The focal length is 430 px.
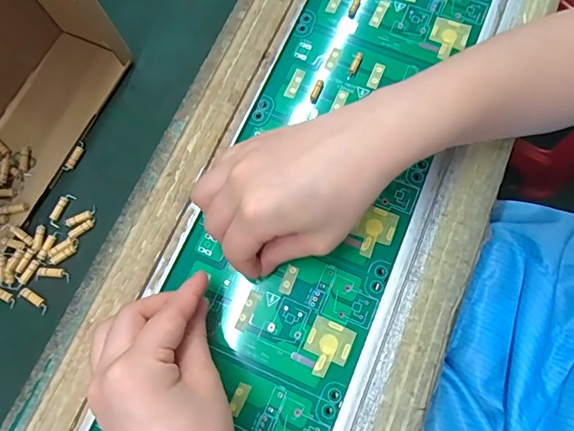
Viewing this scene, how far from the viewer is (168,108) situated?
325 millimetres

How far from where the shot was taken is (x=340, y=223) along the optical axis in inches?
9.48

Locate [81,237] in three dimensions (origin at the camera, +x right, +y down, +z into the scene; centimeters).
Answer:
(-14.0, 1.5, 29.8)

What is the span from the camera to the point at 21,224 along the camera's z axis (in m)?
0.297

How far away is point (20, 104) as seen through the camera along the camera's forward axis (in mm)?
326

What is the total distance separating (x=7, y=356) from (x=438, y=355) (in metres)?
0.274

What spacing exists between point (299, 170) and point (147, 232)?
0.415 ft

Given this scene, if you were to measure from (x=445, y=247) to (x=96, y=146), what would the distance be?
0.256 m

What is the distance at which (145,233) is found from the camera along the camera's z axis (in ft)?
0.977

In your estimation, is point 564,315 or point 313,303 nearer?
point 313,303

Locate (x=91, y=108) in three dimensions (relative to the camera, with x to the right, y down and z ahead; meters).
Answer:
(-0.145, -0.079, 0.324)

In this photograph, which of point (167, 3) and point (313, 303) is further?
point (167, 3)

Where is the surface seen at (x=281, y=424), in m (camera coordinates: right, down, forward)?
(-0.003, 0.130, 0.270)

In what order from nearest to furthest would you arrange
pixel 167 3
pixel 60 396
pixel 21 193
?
1. pixel 60 396
2. pixel 21 193
3. pixel 167 3

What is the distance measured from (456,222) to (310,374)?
13.9cm

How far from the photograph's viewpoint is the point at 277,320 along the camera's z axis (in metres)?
0.288

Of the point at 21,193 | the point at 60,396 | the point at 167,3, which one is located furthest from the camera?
the point at 167,3

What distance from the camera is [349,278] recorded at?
0.964 feet

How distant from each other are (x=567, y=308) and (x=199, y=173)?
0.365m

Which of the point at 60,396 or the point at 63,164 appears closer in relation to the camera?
the point at 60,396

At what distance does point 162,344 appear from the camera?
217 millimetres

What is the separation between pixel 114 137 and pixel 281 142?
14.3 cm

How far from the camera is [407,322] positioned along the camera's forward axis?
0.274 metres
